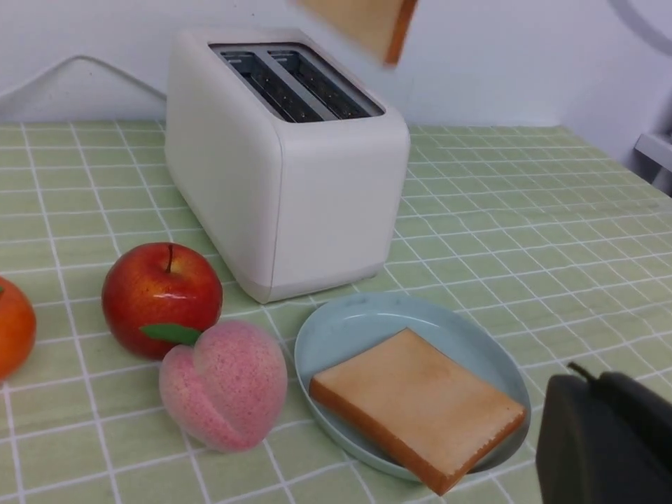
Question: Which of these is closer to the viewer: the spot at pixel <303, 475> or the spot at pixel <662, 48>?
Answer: spot at pixel <303, 475>

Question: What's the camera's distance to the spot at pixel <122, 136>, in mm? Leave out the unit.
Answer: 713

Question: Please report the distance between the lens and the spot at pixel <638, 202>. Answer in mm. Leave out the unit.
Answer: 950

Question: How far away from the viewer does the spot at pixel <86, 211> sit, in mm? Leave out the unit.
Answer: 581

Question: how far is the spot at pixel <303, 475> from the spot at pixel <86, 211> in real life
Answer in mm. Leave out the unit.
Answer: 326

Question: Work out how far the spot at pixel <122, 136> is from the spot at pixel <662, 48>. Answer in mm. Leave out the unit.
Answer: 943

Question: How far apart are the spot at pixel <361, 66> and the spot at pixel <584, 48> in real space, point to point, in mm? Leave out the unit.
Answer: 416

